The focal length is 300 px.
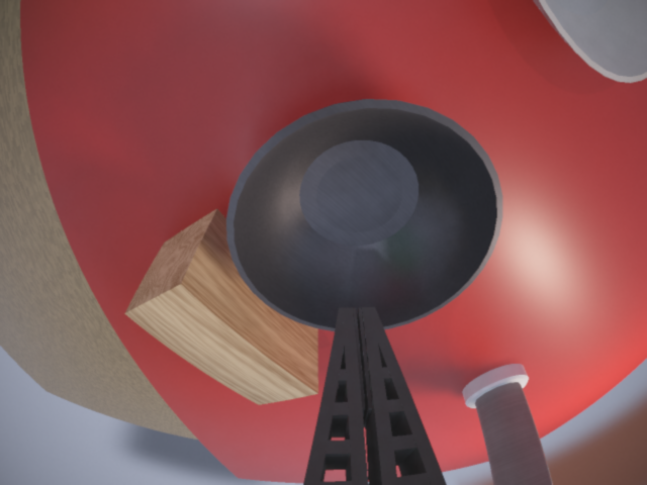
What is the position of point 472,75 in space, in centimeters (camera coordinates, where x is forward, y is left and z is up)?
(11.8, -7.3, 8.1)

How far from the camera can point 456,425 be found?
43.8 centimetres

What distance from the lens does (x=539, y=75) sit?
113 mm

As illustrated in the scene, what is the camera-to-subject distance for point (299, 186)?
0.492ft

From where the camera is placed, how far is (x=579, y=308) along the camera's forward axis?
9.43 inches

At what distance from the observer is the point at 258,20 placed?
10.4cm

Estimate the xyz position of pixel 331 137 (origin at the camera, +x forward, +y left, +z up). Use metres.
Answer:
(0.130, -0.003, 0.047)

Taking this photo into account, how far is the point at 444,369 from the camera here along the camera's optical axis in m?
0.285

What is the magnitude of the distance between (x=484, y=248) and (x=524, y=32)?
0.373 feet

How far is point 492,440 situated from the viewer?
25.1 centimetres

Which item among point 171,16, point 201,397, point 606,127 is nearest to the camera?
point 171,16

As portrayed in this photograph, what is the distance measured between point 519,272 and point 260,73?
222 mm

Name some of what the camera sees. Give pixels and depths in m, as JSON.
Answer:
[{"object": "block", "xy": [223, 318], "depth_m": 0.131}, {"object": "bowl", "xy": [365, 213], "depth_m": 0.162}]

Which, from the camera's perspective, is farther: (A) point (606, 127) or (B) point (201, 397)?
(B) point (201, 397)

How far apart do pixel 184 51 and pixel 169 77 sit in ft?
0.050

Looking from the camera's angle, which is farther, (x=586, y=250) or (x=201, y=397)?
(x=201, y=397)

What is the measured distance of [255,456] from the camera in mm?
540

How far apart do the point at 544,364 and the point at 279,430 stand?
0.405 metres
